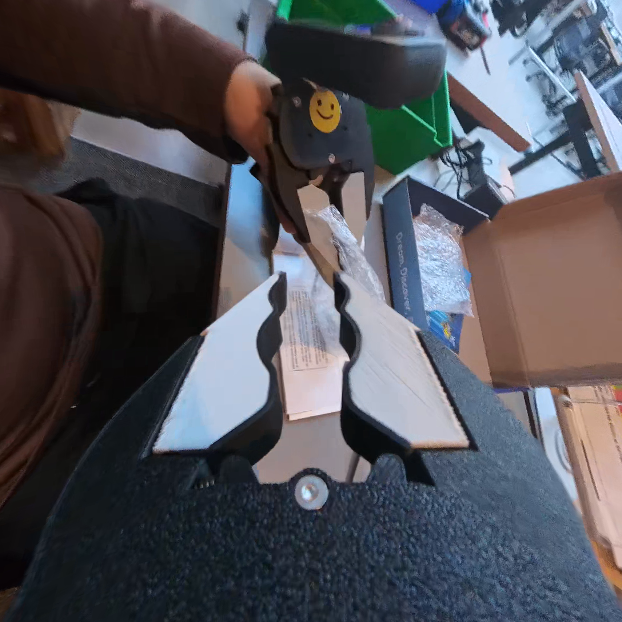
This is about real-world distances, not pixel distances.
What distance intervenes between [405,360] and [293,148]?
16.9 cm

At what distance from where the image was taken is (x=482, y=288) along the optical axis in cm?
54.3

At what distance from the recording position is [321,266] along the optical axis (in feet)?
0.80

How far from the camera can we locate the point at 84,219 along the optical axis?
34.1cm

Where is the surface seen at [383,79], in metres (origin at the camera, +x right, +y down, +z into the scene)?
(0.032, -0.104, 0.128)

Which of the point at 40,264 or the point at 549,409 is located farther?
the point at 549,409

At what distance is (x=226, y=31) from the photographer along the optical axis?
4.457 feet

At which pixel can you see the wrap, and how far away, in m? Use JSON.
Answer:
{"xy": [350, 247], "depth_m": 0.235}

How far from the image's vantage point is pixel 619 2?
1978 millimetres

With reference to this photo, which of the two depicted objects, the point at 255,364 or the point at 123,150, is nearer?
the point at 255,364

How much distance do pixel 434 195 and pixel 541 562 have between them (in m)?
0.52

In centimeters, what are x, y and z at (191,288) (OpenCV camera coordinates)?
(-16.2, -3.2, 39.7)

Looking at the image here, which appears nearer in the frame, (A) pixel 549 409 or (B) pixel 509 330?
(B) pixel 509 330

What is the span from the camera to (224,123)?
0.794 feet

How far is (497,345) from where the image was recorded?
511mm

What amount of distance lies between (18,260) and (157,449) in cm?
27.0

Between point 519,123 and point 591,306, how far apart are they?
582mm

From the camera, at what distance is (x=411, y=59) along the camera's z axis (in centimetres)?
12.5
